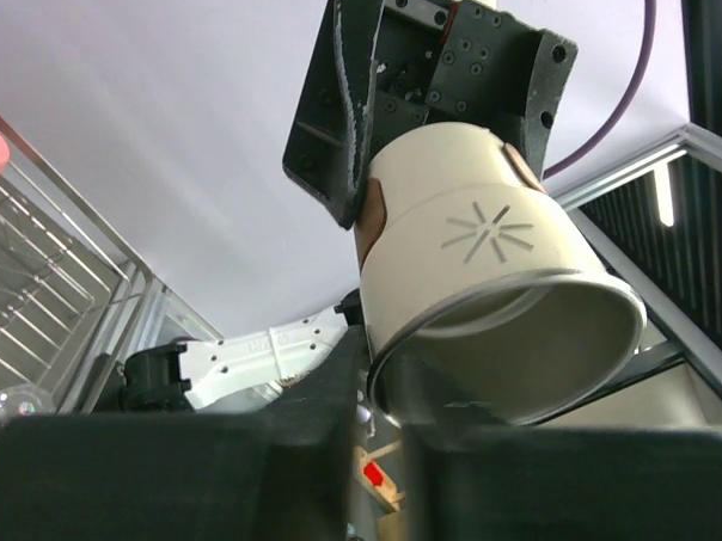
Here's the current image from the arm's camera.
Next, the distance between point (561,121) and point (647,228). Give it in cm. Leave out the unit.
391.1

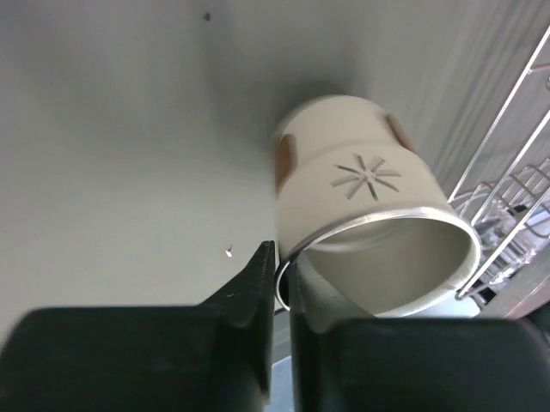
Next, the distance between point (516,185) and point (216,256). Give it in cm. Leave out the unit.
36.0

